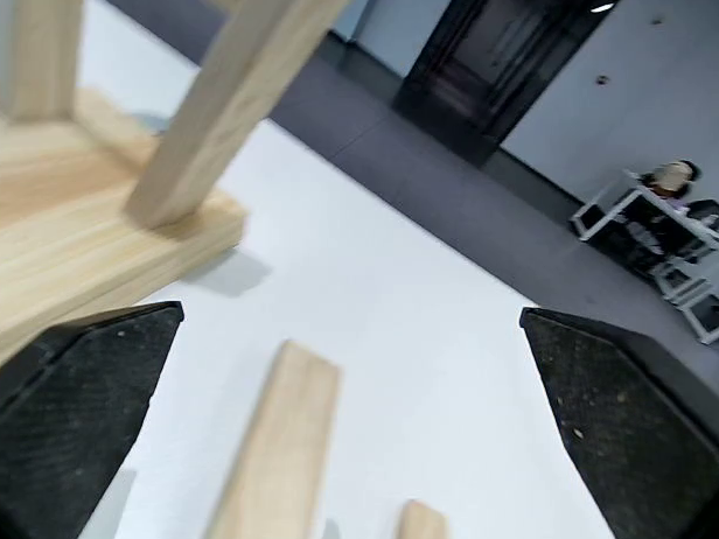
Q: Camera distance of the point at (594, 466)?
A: I'd say 69 millimeters.
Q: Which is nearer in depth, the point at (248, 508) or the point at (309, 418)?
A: Pretty sure it's the point at (248, 508).
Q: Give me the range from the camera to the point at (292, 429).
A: Approximately 152 millimeters.
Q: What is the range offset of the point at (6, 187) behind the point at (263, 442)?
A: It's 23 millimeters farther away.
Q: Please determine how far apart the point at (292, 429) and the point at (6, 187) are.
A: About 175 millimeters, straight-line.
